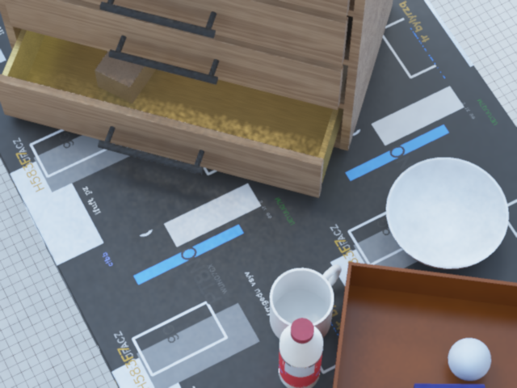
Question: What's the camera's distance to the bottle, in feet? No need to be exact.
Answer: 6 ft.

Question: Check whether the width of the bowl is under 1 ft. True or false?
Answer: True.

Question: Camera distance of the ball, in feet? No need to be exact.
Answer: 6 ft.

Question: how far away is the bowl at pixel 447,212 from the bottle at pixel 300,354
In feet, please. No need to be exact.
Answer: 1 ft.

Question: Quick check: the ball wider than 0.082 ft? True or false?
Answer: True.

